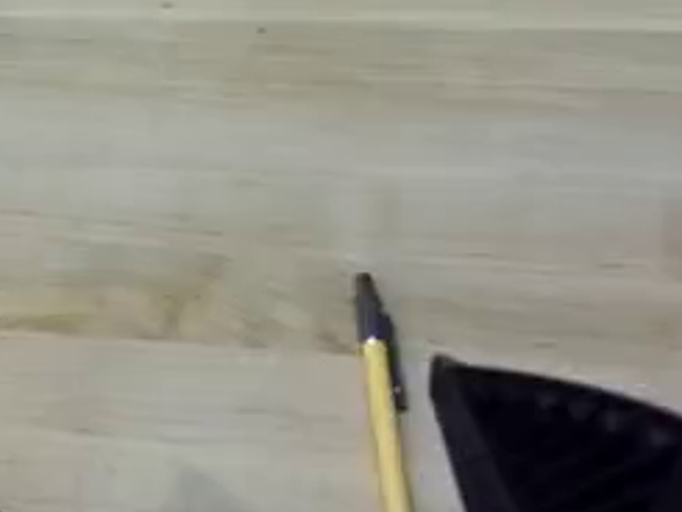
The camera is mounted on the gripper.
**How far does the spot at column 179, row 171 lie from the point of view of this shot?
A. 781 millimetres B. 493 millimetres**
B

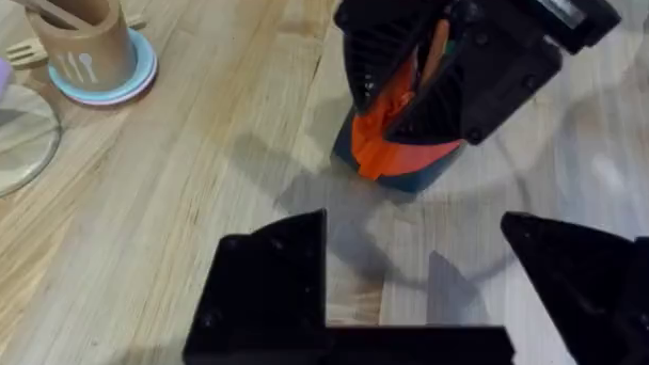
**How far does the spot at column 418, row 104 lie from the point of view of this shot?
A. 208 millimetres B. 125 millimetres**
A

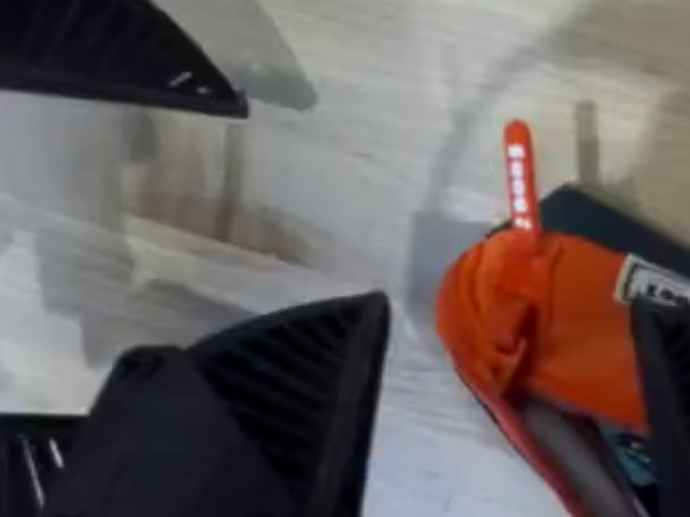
**How far does the spot at column 122, row 221 lie from the point of view of this shot?
A. 535 millimetres B. 834 millimetres C. 344 millimetres**
C

